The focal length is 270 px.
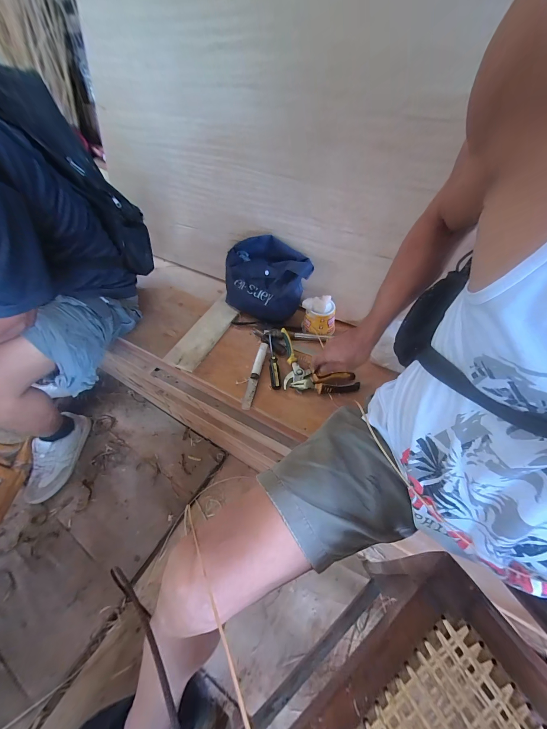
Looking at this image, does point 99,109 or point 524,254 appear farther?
point 99,109

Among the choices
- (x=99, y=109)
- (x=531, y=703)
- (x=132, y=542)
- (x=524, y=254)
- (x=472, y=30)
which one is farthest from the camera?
(x=99, y=109)

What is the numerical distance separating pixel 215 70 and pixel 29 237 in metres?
0.567

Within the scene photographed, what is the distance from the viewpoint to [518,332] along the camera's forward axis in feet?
0.542

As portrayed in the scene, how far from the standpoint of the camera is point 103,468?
0.814m

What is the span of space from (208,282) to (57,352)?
0.489 m

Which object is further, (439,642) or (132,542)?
(132,542)

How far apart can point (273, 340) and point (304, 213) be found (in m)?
0.329

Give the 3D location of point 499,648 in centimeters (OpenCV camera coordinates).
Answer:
(23.7, 29.7, 28.0)

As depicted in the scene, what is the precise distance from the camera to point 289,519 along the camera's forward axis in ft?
1.102

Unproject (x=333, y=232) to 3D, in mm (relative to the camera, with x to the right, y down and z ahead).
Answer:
(148, -328, 665)

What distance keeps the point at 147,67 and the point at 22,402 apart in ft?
3.020

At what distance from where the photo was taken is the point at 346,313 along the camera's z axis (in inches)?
29.33

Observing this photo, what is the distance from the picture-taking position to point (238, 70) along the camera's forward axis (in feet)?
2.025

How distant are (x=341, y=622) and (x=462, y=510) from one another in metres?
0.395

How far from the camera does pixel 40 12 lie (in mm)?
983

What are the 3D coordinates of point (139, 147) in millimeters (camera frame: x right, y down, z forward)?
(-417, -677, 835)

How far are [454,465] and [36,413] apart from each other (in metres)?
0.796

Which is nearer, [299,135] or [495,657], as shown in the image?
[495,657]

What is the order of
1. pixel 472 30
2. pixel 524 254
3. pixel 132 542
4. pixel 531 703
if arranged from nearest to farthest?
pixel 524 254 → pixel 531 703 → pixel 472 30 → pixel 132 542

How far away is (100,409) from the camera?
95.2 centimetres

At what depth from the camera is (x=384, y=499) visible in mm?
377

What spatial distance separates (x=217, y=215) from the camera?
80.6cm
